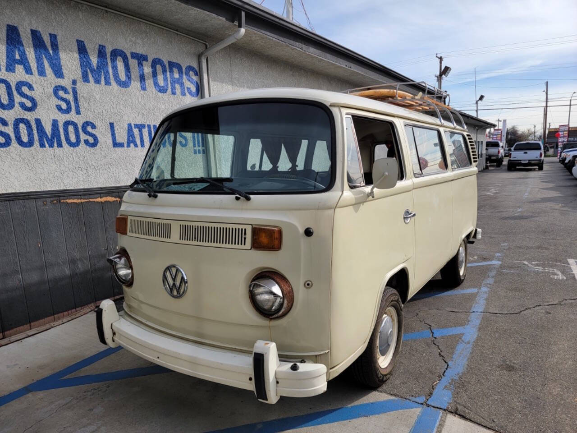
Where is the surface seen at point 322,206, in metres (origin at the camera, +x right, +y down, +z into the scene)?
(0.20, -0.06, 2.26)

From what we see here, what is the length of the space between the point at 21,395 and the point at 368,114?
11.4 ft

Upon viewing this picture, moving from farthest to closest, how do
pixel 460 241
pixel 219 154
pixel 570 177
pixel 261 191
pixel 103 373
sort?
pixel 570 177
pixel 460 241
pixel 103 373
pixel 219 154
pixel 261 191

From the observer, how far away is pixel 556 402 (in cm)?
280

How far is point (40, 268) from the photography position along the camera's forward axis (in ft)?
14.3

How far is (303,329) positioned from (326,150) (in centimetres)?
109

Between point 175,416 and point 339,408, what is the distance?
3.82ft

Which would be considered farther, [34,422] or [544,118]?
[544,118]

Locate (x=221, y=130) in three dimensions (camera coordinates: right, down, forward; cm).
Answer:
(-49, -63, 294)

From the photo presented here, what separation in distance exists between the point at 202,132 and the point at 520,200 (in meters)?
13.2

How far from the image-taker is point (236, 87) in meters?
7.09

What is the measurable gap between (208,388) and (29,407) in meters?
1.34

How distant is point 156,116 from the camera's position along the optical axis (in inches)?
225

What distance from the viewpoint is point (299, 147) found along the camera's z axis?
8.50 feet

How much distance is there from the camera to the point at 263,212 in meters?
2.32

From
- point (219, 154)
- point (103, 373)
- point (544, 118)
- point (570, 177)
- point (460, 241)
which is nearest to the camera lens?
point (219, 154)

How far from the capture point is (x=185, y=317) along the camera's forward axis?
2572 mm

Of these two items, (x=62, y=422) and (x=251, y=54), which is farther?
(x=251, y=54)

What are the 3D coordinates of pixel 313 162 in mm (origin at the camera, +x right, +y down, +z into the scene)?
(160, -342, 2512)

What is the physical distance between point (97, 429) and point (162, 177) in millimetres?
1812

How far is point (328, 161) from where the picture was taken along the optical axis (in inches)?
97.0

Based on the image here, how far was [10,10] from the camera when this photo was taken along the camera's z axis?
413 cm

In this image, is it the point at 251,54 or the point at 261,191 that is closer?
the point at 261,191
